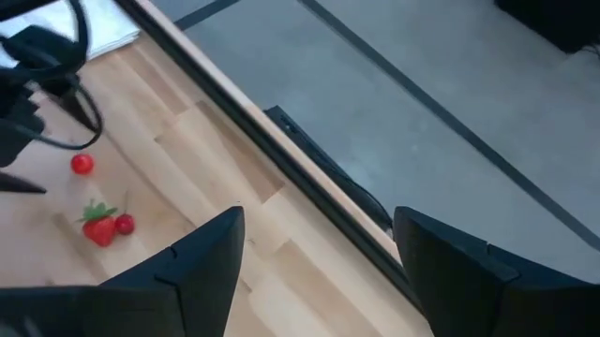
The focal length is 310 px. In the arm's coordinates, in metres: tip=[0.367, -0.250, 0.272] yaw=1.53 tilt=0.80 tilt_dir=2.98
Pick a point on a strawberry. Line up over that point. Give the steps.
Strawberry: at (98, 226)
Going straight down, the gripper lands at: (278, 279)
Error right in the picture ≈ -0.196 m
Error up in the picture ≈ 0.048 m
Picture right, in the arm's axes = (cos(yaw), sin(yaw)) = (cos(1.53), sin(1.53)) = (0.041, 0.999)
Picture up, in the arm's axes = (-sin(yaw), cos(yaw)) = (-0.999, 0.041)
Move = error right × picture right + error up × picture up = -0.196 × (0.041, 0.999) + 0.048 × (-0.999, 0.041) = (-0.056, -0.194) m
Target = tip + move = (0.367, -0.250) + (-0.056, -0.194) = (0.311, -0.444) m
Length of the move = √((-0.056)² + (-0.194)²) = 0.202 m
Lined up before the move (within 0.02 m)? 0.202 ≥ 0.02, so no
